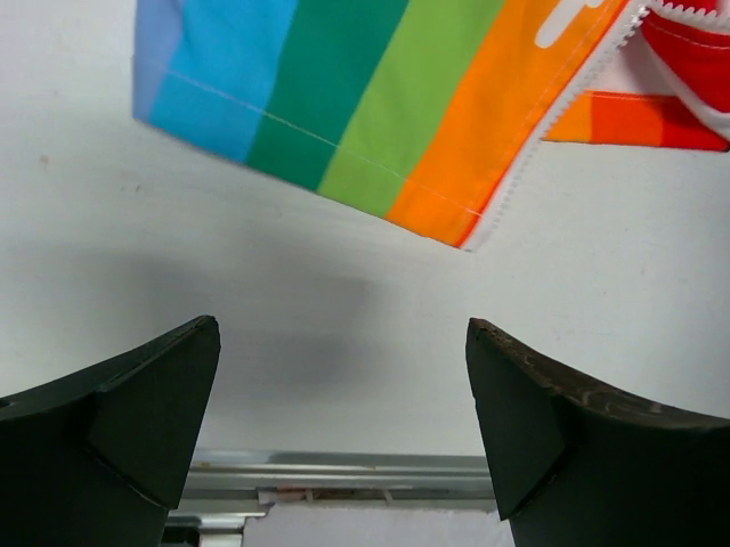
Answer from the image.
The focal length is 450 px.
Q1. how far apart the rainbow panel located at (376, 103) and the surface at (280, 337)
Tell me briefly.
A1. My estimate is 114 millimetres.

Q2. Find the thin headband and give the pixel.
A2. I can't tell, because I don't see any thin headband.

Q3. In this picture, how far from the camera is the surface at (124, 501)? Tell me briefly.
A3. It's roughly 91 millimetres from the lens.

